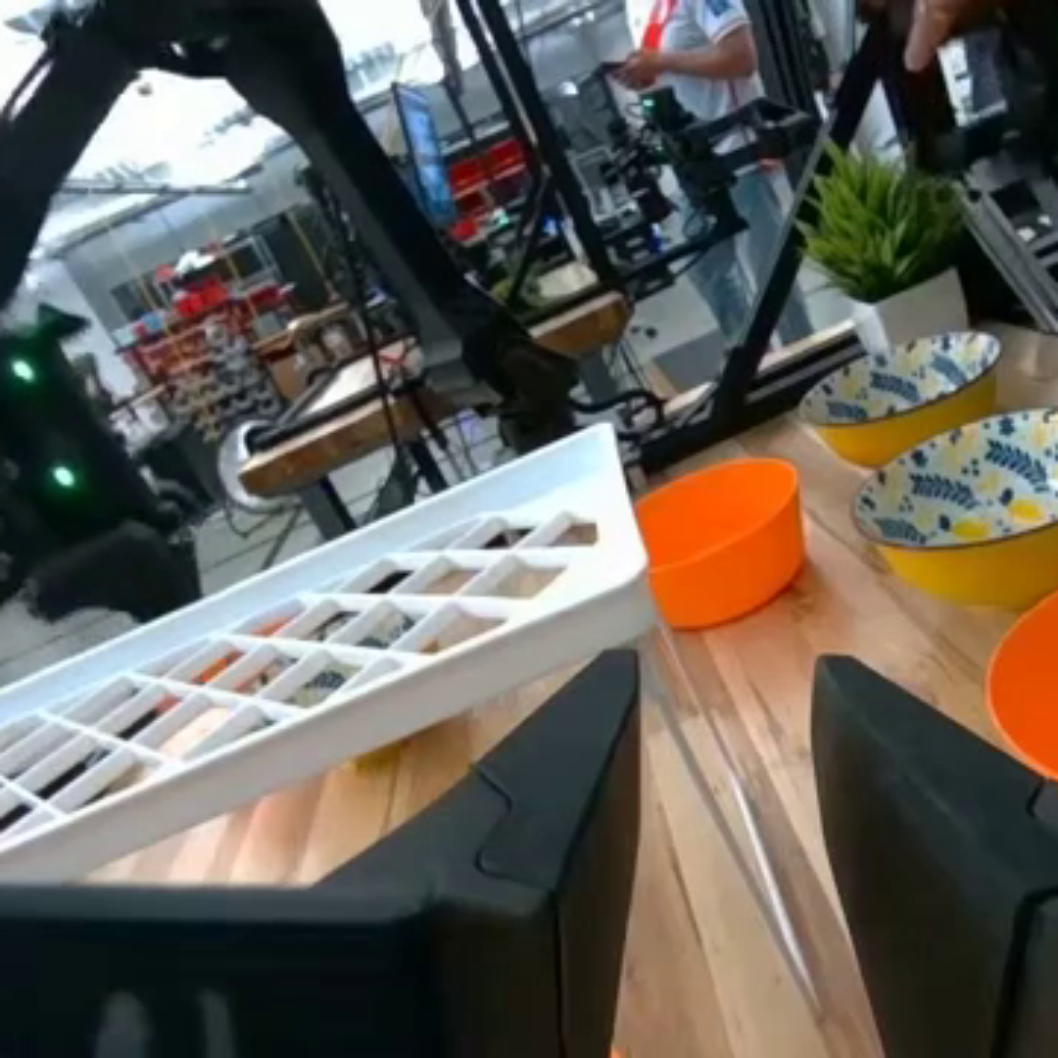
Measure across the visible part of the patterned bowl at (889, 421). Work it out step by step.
True span ≈ 11.9 cm
Opposite edges: (820, 434), (1001, 349)
Span in pixels = sqrt((1001 - 820)^2 + (434 - 349)^2) = 200 px
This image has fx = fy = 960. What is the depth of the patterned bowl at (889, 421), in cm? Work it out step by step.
Distance from the camera = focal length * true span / span in pixels = 960 * 11.9 / 200 = 57.1 cm
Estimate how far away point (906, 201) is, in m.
0.69
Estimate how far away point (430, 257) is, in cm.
67.6
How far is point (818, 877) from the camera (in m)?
0.33
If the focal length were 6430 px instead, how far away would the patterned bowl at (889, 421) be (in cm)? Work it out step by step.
Distance from the camera = focal length * true span / span in pixels = 6430 * 11.9 / 200 = 382.6 cm
